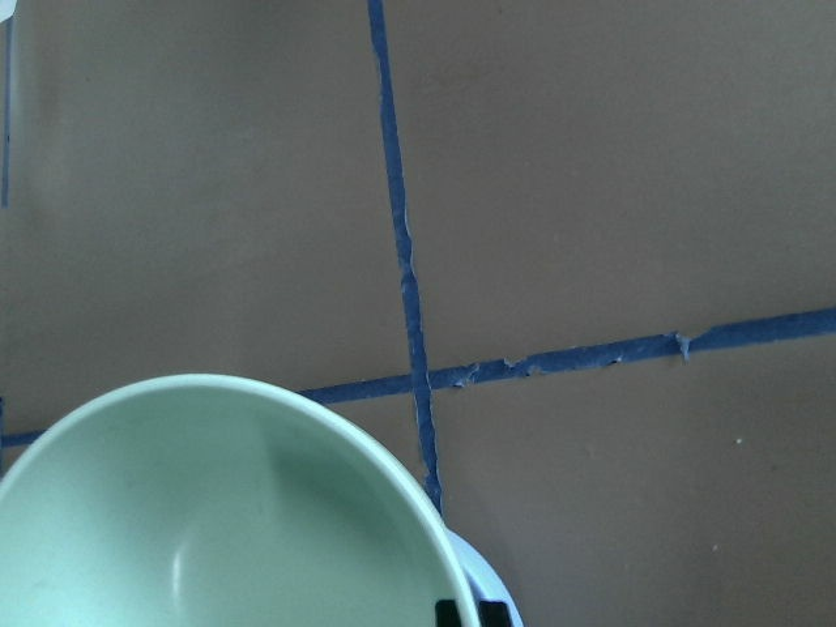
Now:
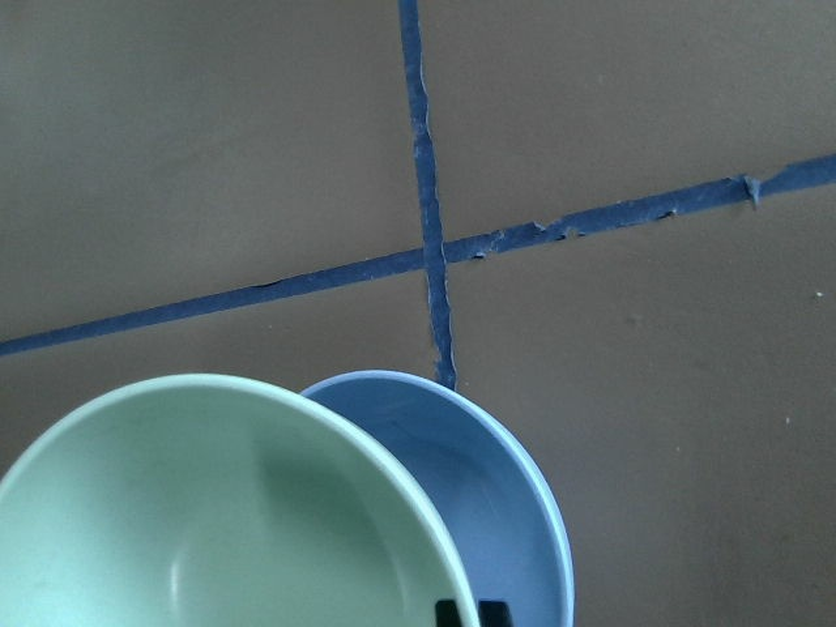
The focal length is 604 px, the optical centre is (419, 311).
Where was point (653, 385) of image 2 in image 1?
[605, 510]
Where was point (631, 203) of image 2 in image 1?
[584, 349]
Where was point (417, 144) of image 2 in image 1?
[403, 281]
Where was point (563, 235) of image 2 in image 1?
[528, 373]
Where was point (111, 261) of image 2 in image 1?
[141, 365]
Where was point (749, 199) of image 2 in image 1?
[680, 354]
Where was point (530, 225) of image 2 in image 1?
[501, 361]
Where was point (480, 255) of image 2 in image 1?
[458, 384]
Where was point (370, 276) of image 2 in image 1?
[366, 396]
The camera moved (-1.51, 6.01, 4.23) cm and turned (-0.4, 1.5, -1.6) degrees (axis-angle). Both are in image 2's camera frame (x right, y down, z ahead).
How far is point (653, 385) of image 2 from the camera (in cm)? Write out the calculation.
Same point in image 1: (605, 510)
Lens distortion: small
Corrected for the turn = (605, 510) rotated by (0.4, -1.5, 1.6) degrees = (582, 509)
Disparity in y = 509 − 385 = 124 px
Pixels from centre = 509 − 311 = 198 px
Depth = (focal length × move down − pixels from centre × move ahead) / disparity = (604 × 6.01 − 198 × 4.23) / 124 = (3630.04 − 837.54) / 124 = 2792.5 / 124 = 22.5 cm
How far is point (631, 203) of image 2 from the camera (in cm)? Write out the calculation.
Same point in image 1: (584, 349)
Lens distortion: small
Corrected for the turn = (584, 349) rotated by (0.4, -1.5, 1.6) degrees = (566, 349)
Disparity in y = 349 − 203 = 146 px
Pixels from centre = 349 − 311 = 38 px
Depth = (focal length × move down − pixels from centre × move ahead) / disparity = (604 × 6.01 − 38 × 4.23) / 146 = (3630.04 − 160.74) / 146 = 3469.3 / 146 = 23.8 cm
